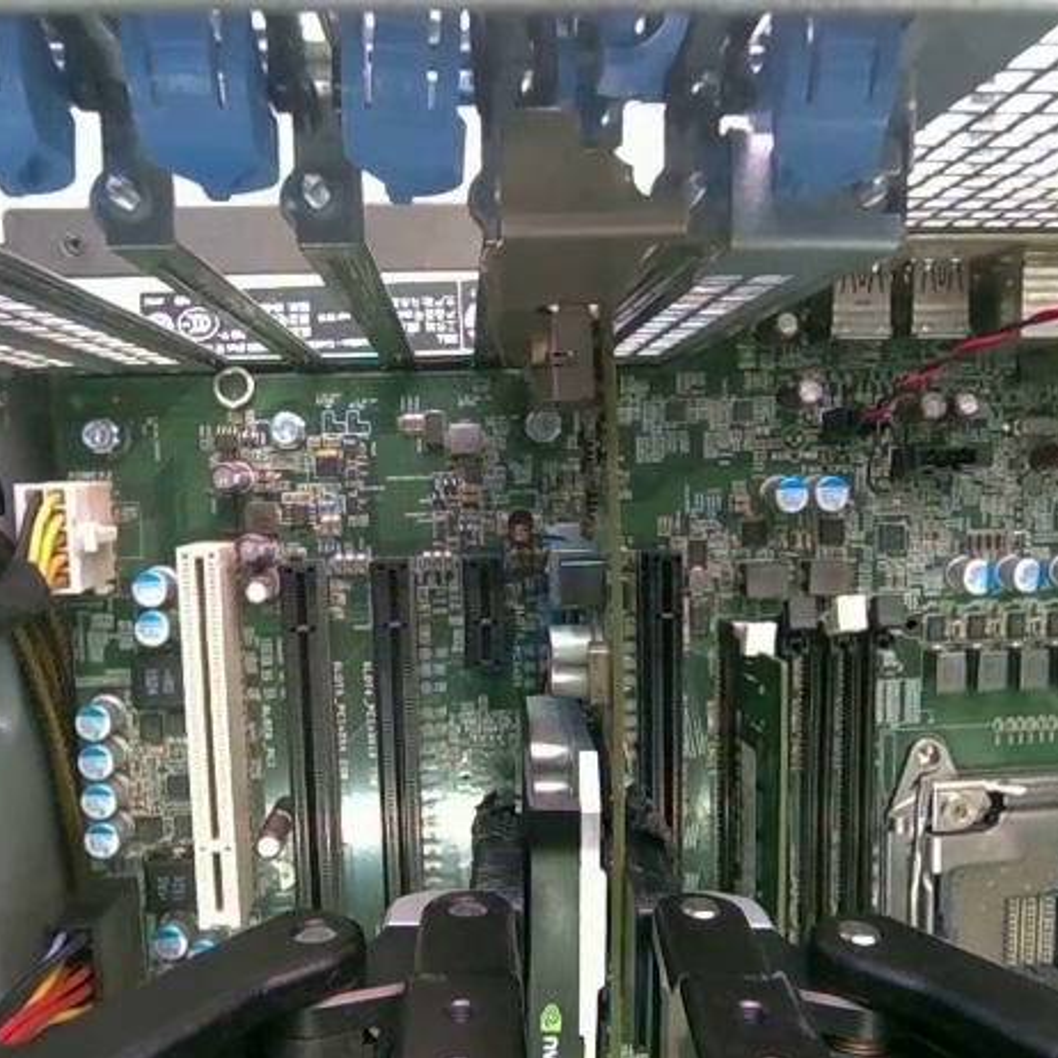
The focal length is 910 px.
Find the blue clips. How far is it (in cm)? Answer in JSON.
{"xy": [184, 95], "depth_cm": 8.1}
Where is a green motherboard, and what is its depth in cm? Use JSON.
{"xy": [367, 507], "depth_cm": 20.7}
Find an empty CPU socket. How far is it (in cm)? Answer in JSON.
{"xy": [1040, 880], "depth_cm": 22.3}
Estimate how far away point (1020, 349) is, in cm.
19.9
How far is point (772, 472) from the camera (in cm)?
21.2
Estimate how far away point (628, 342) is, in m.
0.17
